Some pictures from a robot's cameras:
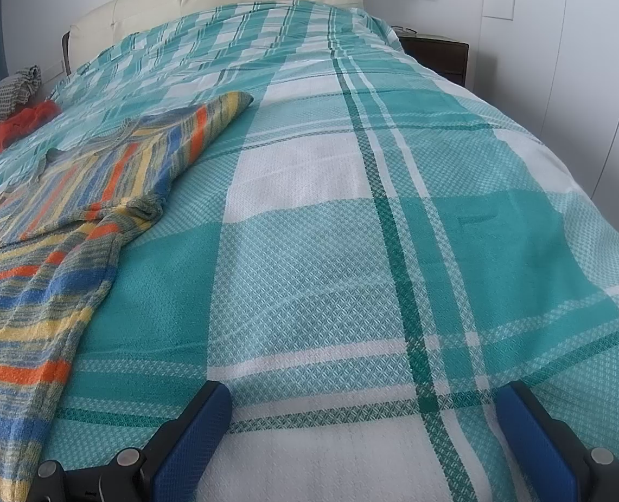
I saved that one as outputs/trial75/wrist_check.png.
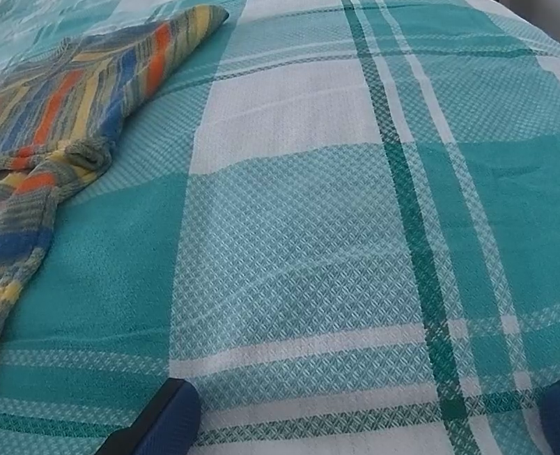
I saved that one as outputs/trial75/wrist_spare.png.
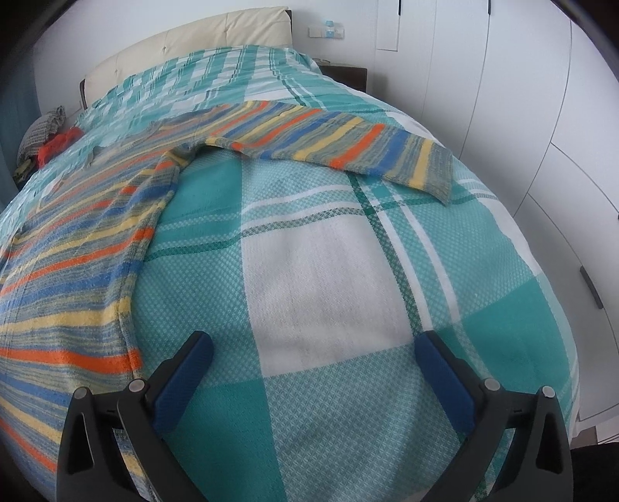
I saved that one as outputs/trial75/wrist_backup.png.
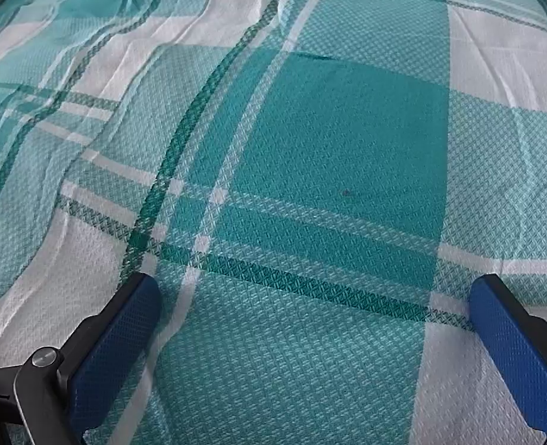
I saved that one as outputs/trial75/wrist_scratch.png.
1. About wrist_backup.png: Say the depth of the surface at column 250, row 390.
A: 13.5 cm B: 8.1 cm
B
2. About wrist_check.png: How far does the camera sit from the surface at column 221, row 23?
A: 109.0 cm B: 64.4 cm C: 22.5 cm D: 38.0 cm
A
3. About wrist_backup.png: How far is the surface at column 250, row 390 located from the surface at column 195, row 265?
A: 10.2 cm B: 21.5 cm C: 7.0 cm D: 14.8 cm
C
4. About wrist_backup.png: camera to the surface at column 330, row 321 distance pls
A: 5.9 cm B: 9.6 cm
B
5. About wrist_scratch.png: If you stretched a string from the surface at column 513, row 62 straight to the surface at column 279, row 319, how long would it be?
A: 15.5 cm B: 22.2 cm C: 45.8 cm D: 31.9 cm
A
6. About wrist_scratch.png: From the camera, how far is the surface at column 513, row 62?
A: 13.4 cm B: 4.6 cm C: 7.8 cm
A
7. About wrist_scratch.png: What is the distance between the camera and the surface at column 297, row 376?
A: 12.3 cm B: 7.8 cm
B
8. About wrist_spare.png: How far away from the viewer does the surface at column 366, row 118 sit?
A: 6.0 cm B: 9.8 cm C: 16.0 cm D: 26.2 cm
C
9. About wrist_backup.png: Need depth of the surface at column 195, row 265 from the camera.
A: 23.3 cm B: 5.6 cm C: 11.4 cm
C
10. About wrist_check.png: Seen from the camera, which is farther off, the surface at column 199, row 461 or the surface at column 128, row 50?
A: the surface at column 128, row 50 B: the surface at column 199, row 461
A
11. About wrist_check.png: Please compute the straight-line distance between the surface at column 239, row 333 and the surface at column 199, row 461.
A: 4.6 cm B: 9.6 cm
A
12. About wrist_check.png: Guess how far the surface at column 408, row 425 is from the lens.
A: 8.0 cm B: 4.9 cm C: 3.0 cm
A
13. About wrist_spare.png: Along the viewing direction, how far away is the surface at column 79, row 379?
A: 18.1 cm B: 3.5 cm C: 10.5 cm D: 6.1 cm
C
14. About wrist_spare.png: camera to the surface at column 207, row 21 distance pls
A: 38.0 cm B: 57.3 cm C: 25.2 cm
C
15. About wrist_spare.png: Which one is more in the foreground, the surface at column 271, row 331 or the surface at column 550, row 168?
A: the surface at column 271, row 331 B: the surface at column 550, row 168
A
